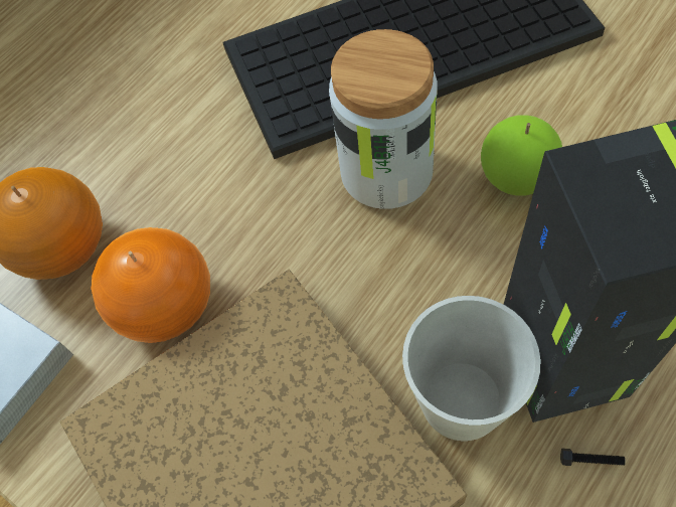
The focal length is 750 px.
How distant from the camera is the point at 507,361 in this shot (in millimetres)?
472

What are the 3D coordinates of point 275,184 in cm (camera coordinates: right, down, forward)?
(-5.0, -5.5, 59.7)

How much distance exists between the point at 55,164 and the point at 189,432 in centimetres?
27.6

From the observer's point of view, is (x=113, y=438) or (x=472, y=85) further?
(x=472, y=85)

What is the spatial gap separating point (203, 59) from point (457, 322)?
35.0 cm

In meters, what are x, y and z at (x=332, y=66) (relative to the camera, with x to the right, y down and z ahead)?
(-0.004, -0.121, 0.488)

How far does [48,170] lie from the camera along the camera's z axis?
0.539 meters

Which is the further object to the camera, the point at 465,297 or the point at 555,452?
the point at 555,452

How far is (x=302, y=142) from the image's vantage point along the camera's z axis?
0.602m

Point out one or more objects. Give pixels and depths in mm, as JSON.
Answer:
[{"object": "keyboard", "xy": [450, 29], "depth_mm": 637}, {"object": "jar", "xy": [384, 117], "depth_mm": 478}, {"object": "cup", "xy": [470, 365], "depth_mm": 509}]

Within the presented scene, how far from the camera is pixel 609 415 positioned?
489mm

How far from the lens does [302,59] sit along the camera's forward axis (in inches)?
24.97

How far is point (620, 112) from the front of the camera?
0.603m

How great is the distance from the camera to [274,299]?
1.695 ft

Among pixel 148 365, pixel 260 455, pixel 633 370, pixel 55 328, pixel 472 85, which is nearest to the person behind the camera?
pixel 633 370

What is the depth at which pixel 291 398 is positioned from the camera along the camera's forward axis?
0.482 meters

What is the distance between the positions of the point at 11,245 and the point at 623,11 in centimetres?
53.4

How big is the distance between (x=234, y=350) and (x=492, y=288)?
188 mm
